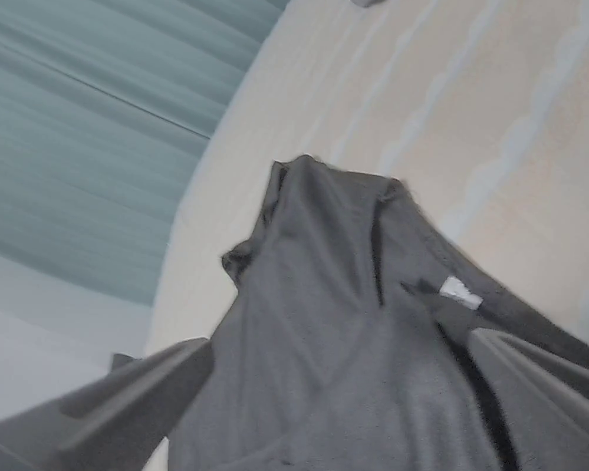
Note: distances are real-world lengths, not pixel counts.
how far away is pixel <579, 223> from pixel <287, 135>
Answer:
Pixel <287, 135> and pixel <579, 223> sit about 0.378 metres from each other.
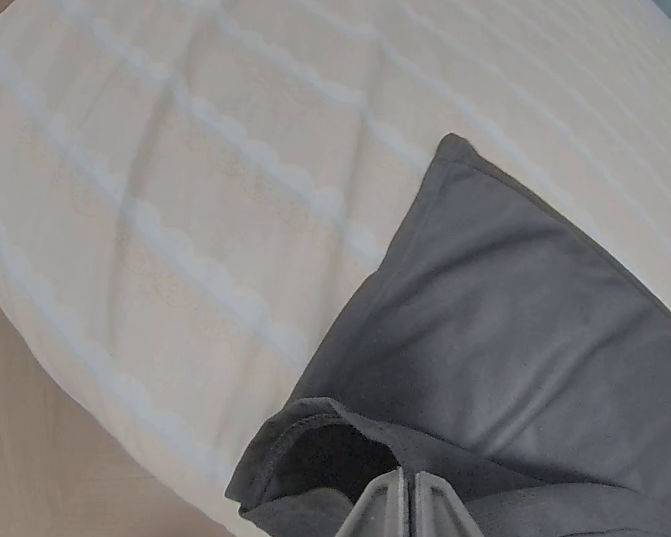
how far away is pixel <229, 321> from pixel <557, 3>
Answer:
Pixel <557, 3> and pixel <229, 321> sit about 0.623 metres from each other.
